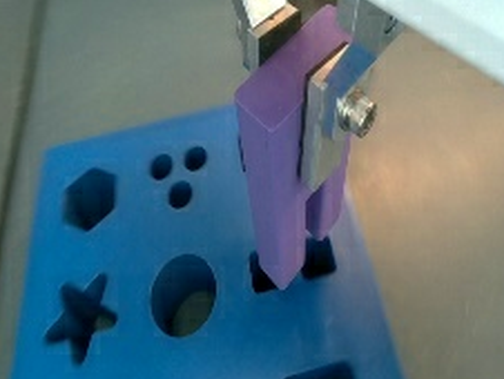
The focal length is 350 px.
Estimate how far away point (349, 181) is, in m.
0.32
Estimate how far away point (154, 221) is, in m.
0.25
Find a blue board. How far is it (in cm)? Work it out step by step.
Location: (134, 226)
Endpoints: (25, 302), (380, 302)
Span in pixels = 380 − 25 = 355 px
Actual span ≈ 23.1 cm
Distance from the camera = focal length × actual span ÷ span in pixels = 350 × 23.1 ÷ 355 = 22.8 cm
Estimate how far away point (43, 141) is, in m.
0.35
